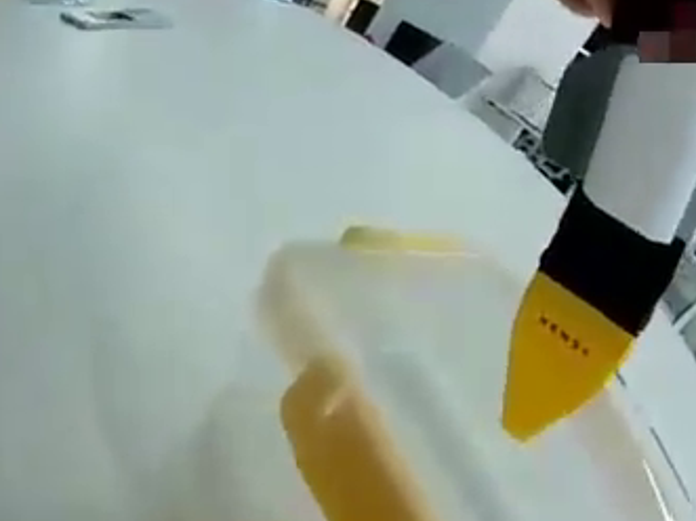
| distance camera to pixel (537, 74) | 2.88 meters |
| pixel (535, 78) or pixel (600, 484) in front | Pixel (600, 484) |
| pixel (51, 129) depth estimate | 0.24 meters |
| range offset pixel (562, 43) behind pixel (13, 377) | 2.64 meters |
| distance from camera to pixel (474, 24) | 2.53 meters |
